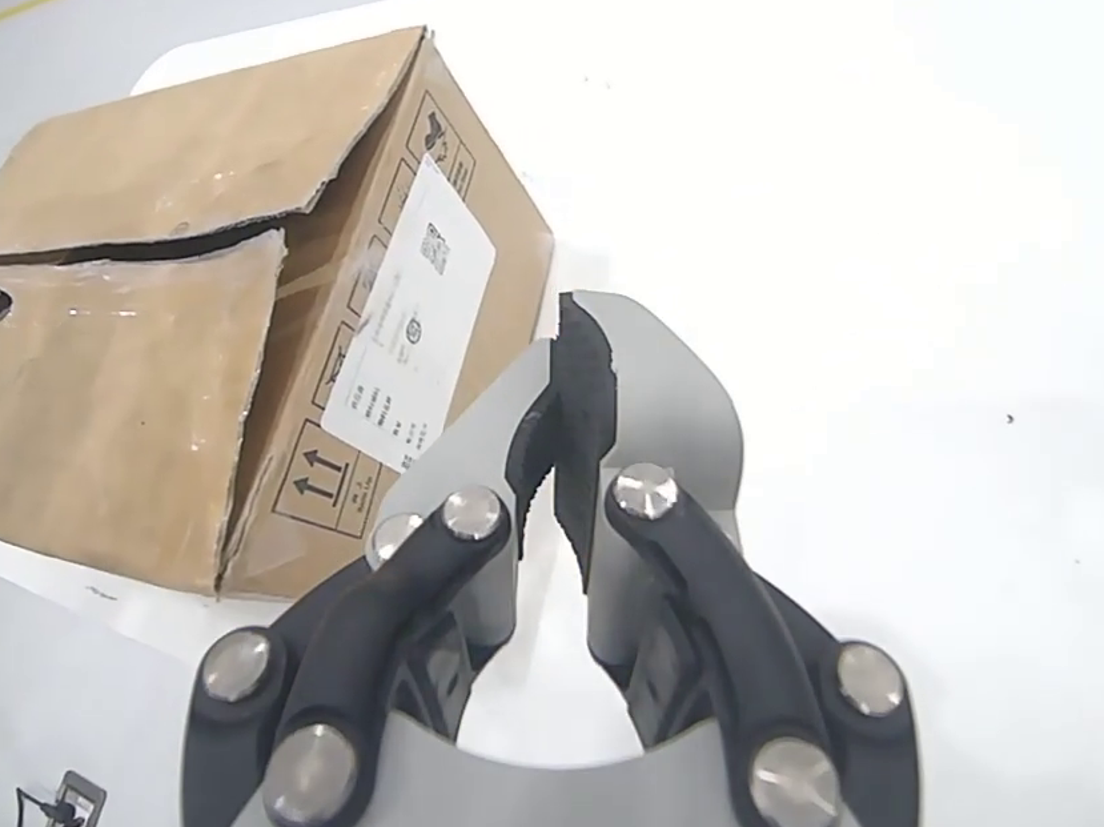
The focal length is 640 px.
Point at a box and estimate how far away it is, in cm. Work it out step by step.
Position in the image: (264, 278)
Opposite edges: (29, 547), (432, 44)
Size in pixels = sqrt((432 - 29)^2 + (547 - 44)^2) = 645 px
Physical size: about 25.4 cm
Distance = focal length * physical size / size in pixels = 640 * 25.4 / 645 = 25.2 cm
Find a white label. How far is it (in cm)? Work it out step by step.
Position in the image: (394, 385)
Opposite edges: (368, 454), (467, 207)
Size in pixels = sqrt((467 - 368)^2 + (454 - 207)^2) = 266 px
Physical size: about 12.6 cm
Distance = focal length * physical size / size in pixels = 640 * 12.6 / 266 = 30.3 cm
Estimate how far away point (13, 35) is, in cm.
302.1
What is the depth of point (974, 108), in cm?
35.1
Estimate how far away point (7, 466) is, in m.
0.249
